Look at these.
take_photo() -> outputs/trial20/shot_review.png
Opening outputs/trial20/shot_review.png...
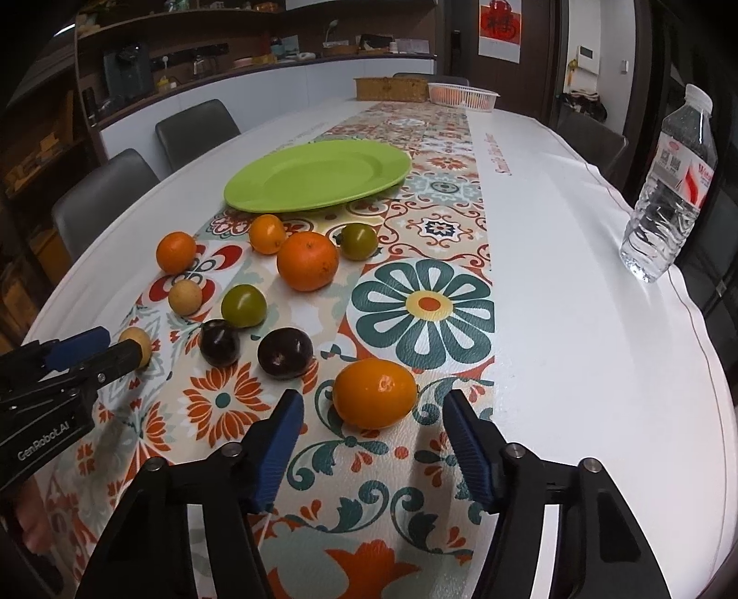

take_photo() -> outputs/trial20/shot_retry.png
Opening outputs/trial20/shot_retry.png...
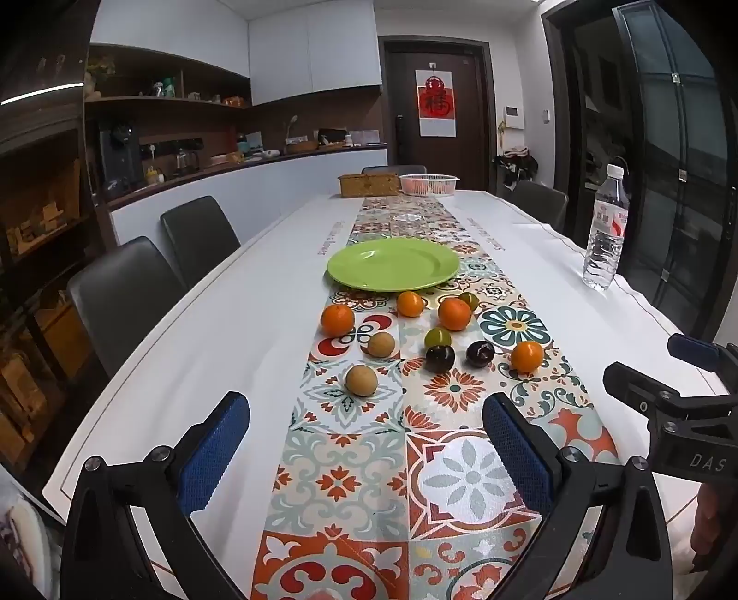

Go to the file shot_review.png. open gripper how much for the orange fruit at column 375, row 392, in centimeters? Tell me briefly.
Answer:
Just about 3.6 cm.
